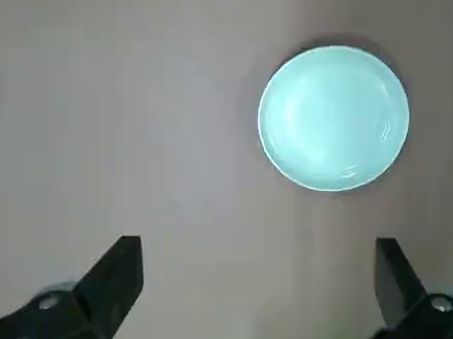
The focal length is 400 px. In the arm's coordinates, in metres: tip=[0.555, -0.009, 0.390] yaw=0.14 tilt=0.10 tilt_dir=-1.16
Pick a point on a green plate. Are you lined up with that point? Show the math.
Green plate: pixel (334, 106)
Going straight down, the gripper lands at: (273, 89)
Error right in the image ≈ 0.082 m
Error up in the image ≈ -0.025 m
Image right, in the arm's axes = (cos(yaw), sin(yaw)) = (cos(0.14), sin(0.14)) = (0.990, 0.140)
Image up, in the arm's axes = (-sin(yaw), cos(yaw)) = (-0.140, 0.990)
Move = error right × image right + error up × image up = 0.082 × (0.990, 0.140) + (-0.025) × (-0.140, 0.990) = (0.085, -0.013) m
New position = tip + move = (0.555, -0.009) + (0.085, -0.013) = (0.640, -0.022) m
Distance to move = √(0.085² + (-0.013)²) = 0.086 m
Lined up (within 0.02 m)? 0.086 ≥ 0.02, so no
